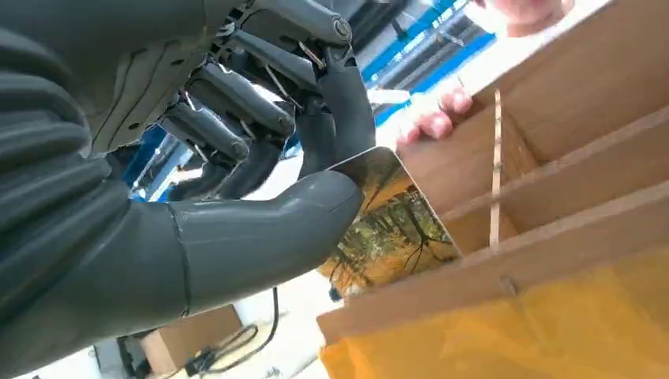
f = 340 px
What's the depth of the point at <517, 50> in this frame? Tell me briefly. Somewhere near 671 millimeters.
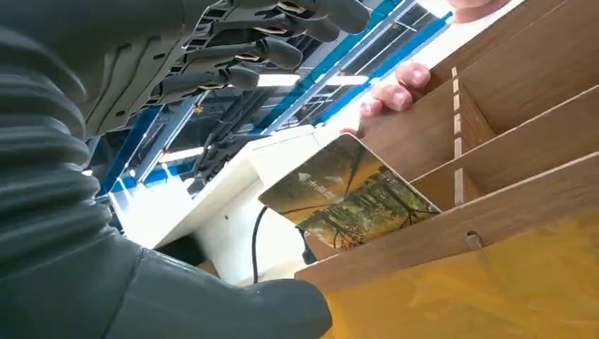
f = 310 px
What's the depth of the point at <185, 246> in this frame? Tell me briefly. Somewhere near 1072 millimeters.
